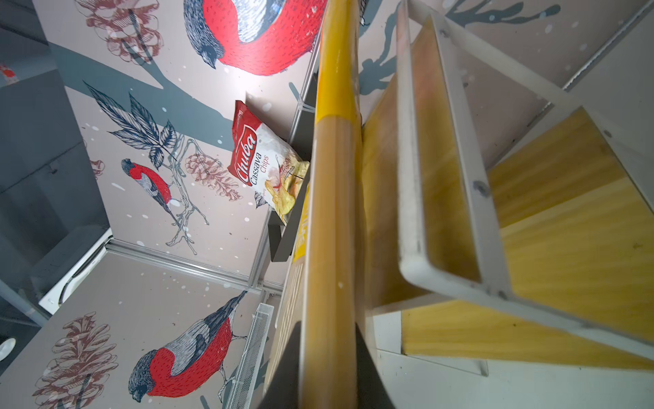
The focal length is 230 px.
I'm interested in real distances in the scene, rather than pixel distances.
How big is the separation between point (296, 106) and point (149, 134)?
0.388 m

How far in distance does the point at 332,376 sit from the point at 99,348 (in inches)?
38.78

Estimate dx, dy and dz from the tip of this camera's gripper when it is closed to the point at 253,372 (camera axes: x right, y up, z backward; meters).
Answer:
(-0.226, -0.452, -0.622)

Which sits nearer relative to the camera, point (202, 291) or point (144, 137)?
point (144, 137)

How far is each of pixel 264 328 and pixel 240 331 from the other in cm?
12.9

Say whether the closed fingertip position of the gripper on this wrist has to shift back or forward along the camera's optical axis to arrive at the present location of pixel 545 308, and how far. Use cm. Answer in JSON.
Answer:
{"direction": "back", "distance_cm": 1.7}

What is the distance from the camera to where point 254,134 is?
471 mm

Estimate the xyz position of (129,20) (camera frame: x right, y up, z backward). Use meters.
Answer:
(-0.367, 0.315, -0.425)

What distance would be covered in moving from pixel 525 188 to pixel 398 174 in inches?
9.42

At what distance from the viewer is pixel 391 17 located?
386 mm

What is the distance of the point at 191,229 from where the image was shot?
786 mm

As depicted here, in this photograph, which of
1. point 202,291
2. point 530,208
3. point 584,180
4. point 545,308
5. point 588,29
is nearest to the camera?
point 545,308

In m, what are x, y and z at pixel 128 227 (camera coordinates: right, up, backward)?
(-0.691, -0.088, -0.800)

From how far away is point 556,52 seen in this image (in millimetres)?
391

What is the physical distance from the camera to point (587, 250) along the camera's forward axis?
18.3 cm

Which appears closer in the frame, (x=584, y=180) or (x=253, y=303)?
(x=584, y=180)

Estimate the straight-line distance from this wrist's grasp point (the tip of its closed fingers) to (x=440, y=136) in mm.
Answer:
102

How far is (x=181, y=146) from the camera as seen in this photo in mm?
592

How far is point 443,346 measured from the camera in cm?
28.4

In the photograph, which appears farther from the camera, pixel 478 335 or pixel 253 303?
pixel 253 303

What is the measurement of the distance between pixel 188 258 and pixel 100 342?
1.014ft

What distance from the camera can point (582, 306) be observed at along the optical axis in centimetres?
17.6

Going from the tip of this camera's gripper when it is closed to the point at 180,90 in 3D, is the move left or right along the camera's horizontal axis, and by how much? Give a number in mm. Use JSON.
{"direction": "left", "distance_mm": 318}

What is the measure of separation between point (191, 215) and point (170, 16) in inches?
20.03

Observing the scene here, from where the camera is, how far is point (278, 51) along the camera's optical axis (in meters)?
0.436

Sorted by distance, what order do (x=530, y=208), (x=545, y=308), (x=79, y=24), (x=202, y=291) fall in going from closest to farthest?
(x=545, y=308), (x=530, y=208), (x=79, y=24), (x=202, y=291)

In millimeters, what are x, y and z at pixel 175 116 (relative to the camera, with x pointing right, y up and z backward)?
(-357, 188, -541)
